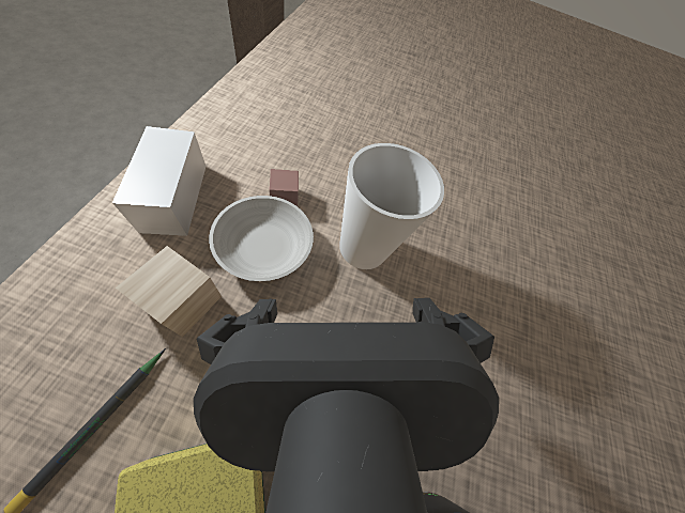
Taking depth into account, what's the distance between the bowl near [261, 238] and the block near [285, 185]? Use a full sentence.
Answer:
The block near [285, 185] lies at a distance from the bowl near [261, 238] of about 2.3 inches.
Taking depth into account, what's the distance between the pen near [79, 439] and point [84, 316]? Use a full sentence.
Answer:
Point [84, 316] lies at a distance from the pen near [79, 439] of about 3.5 inches.
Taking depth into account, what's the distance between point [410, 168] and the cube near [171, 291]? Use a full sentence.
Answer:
The cube near [171, 291] lies at a distance from point [410, 168] of about 8.0 inches.
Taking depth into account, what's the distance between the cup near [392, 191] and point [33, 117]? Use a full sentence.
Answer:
Point [33, 117] lies at a distance from the cup near [392, 191] of about 79.6 inches.
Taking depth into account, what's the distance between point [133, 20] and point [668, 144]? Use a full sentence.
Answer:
Point [668, 144] lies at a distance from point [133, 20] of about 110.1 inches.
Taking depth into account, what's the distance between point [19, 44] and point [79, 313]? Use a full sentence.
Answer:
Point [79, 313] lies at a distance from point [19, 44] of about 97.4 inches.
